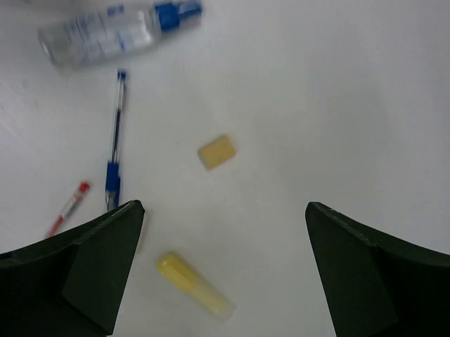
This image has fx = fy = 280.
Of the two ends of the x-interval covering the tan eraser and the bottle at pixel (113, 31), which, left or right, is set by the tan eraser?
right
Taking the top-left corner as the origin, which would have the minimum y pixel coordinate, the bottle at pixel (113, 31) or the tan eraser?
the bottle
Which side border of the image, left or right, has less space between it and the bottle at pixel (113, 31)?
left
